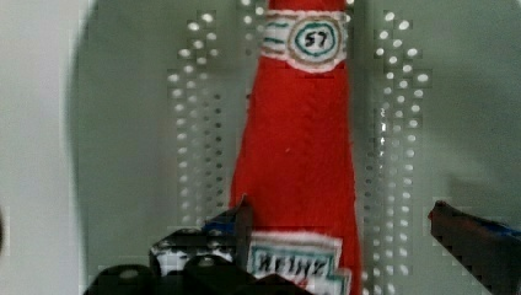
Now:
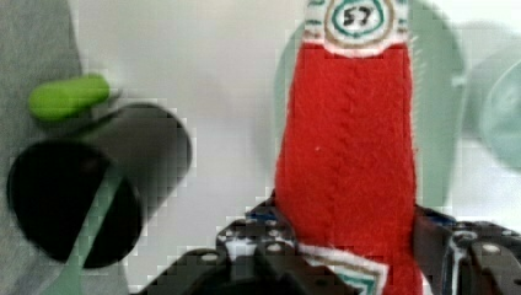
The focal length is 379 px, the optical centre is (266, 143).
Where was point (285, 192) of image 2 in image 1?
moved
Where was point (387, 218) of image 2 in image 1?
moved
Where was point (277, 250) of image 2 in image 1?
on the gripper
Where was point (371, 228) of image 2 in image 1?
moved
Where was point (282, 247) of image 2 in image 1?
on the gripper
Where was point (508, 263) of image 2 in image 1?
on the gripper
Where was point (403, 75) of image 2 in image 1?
moved
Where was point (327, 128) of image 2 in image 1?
moved
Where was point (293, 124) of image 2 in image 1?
moved
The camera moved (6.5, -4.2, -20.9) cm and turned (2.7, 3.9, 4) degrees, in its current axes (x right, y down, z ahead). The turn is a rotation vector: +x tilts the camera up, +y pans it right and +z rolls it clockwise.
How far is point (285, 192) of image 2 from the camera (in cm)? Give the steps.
Match in image 1: it moved, so can't triangulate
Depth by eye ~ 13.8 cm
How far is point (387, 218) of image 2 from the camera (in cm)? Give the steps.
Match in image 1: it moved, so can't triangulate
Depth by eye ~ 13.5 cm
